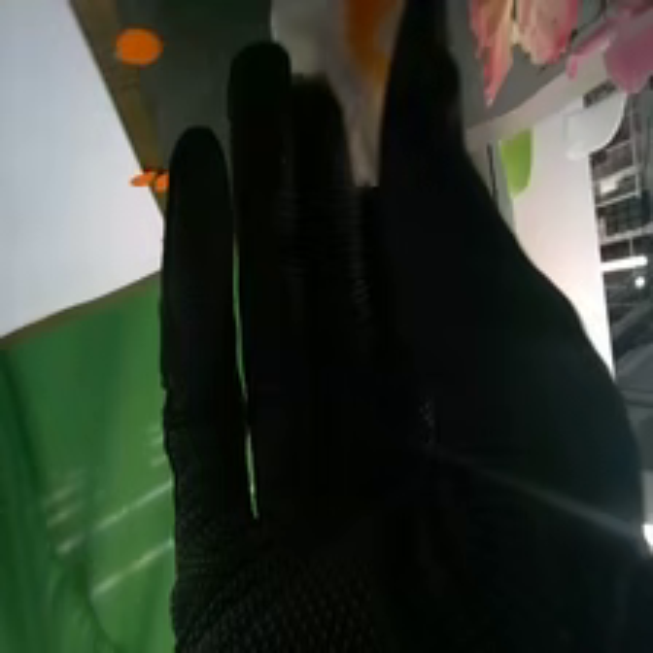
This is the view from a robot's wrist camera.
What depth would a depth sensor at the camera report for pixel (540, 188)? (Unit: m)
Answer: 2.88 meters.
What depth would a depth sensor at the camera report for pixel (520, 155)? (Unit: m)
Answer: 2.90 meters.
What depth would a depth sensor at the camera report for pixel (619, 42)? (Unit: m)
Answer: 0.18 meters.
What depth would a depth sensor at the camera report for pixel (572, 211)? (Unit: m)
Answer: 2.84 meters.
